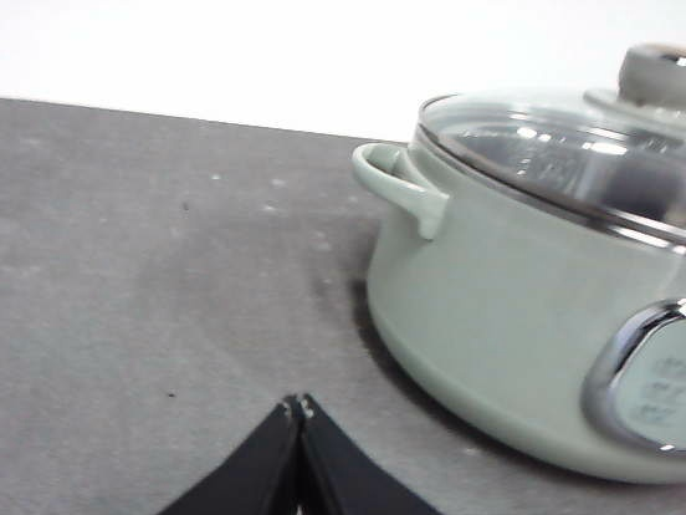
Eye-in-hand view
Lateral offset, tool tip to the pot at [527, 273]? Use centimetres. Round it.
10 centimeters right
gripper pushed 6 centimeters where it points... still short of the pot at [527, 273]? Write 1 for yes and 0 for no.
1
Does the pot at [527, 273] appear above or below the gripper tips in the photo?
above
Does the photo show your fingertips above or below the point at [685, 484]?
above
